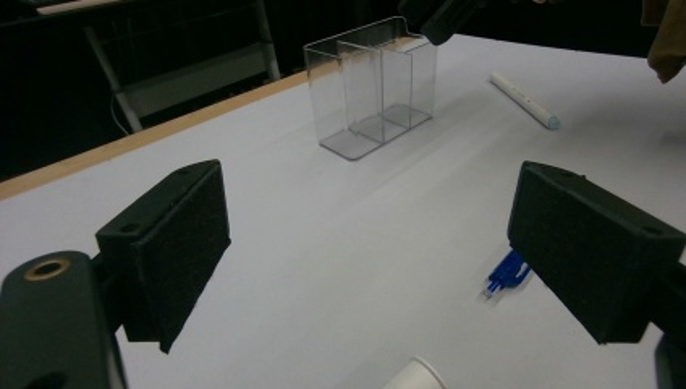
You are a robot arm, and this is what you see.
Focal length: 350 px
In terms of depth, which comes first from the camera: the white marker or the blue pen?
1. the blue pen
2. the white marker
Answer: 1. the blue pen
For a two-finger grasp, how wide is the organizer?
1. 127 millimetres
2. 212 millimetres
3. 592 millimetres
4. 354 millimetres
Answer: 1. 127 millimetres
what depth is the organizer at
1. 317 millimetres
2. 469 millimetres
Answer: 1. 317 millimetres
